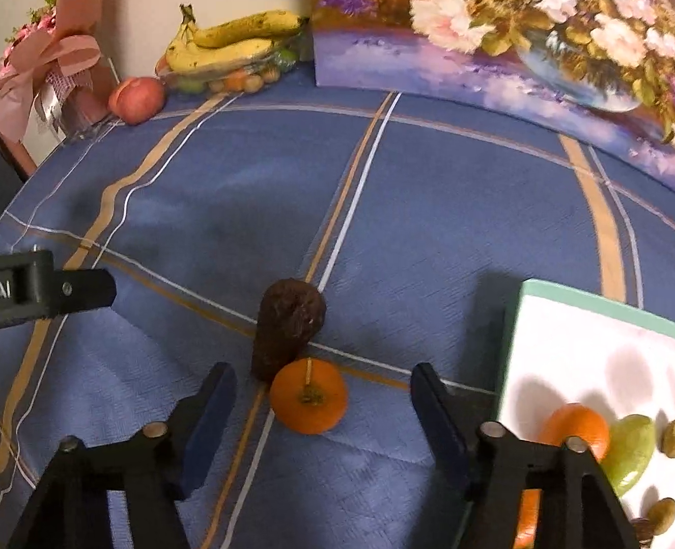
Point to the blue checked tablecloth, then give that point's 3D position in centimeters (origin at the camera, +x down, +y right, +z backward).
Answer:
(448, 221), at (-3.5, 7.4, -19.6)

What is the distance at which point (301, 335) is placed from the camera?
5.80 inches

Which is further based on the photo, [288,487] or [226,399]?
[288,487]

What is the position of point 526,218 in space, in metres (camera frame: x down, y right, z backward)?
(-0.041, 0.136, -0.192)

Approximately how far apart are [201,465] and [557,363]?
0.584ft

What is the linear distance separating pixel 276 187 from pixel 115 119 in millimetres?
414

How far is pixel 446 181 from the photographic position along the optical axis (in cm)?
21.5

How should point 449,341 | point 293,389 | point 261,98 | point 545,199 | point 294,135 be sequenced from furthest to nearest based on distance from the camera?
1. point 261,98
2. point 294,135
3. point 545,199
4. point 449,341
5. point 293,389

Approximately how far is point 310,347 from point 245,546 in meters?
0.115

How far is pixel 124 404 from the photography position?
0.146 m

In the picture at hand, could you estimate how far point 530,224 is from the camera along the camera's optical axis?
0.189 m

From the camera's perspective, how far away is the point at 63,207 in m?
0.263

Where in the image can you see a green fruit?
(631, 450)

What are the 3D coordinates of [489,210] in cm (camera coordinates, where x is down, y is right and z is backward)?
(-4.5, 10.7, -19.8)

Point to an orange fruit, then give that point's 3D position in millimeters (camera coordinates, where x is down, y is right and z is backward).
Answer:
(309, 395), at (50, -11, -122)

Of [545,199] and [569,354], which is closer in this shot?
[569,354]

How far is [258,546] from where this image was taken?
106 mm

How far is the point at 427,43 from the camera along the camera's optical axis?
252mm

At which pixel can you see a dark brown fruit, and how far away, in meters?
(288, 325), 0.145 meters

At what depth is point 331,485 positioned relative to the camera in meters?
0.124

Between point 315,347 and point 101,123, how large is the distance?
53.8 centimetres
